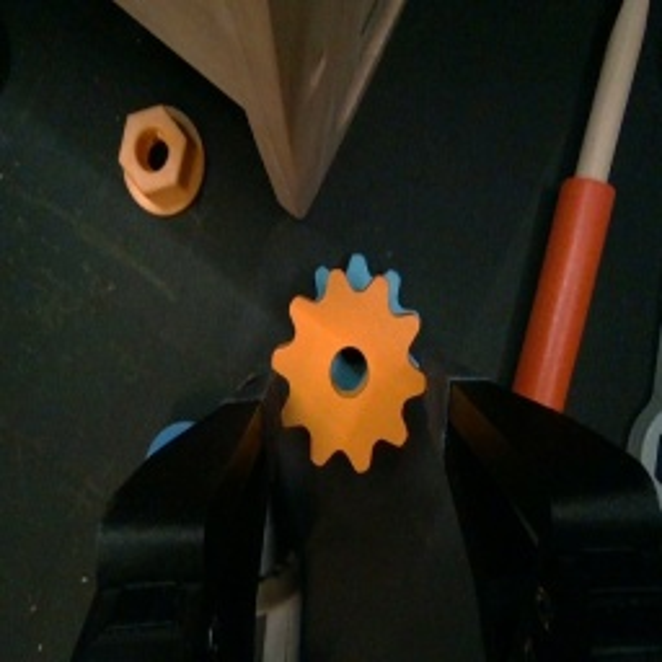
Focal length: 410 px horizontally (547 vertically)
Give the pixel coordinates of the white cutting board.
not in the image
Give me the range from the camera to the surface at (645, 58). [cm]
17.0 cm
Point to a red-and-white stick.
(583, 236)
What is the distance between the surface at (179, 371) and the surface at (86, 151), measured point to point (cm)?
8.0 cm
